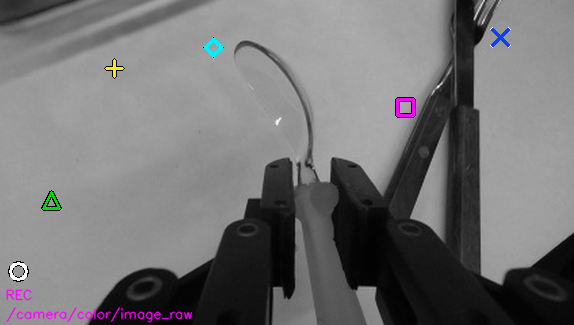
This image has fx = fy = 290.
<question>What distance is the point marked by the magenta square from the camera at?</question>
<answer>I'd estimate 17.1 centimetres.</answer>
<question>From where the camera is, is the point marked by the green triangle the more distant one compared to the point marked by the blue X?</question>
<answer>No.</answer>
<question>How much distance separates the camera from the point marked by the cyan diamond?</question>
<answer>Around 15.8 centimetres.</answer>
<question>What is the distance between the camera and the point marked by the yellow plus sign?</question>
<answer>14.8 centimetres or so.</answer>
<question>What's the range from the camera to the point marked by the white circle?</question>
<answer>Maybe 12.5 centimetres.</answer>
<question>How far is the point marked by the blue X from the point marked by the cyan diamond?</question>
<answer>About 18.4 centimetres, straight-line.</answer>
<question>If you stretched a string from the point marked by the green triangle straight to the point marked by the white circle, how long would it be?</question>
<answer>Best guess: 3.1 centimetres.</answer>
